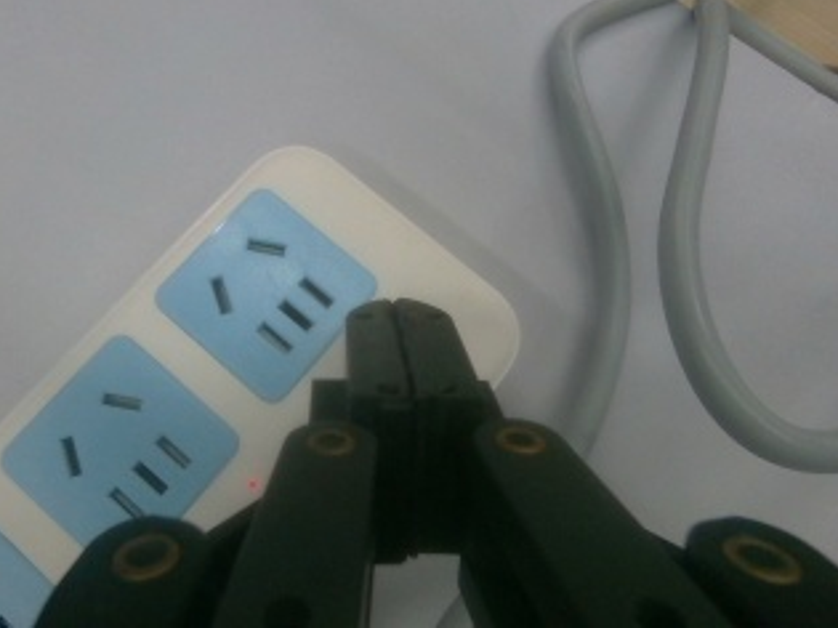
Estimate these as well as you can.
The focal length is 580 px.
Can the hand, opened 60 millimetres, get around the end socket panel seen at 264,294? Reply YES or NO.
YES
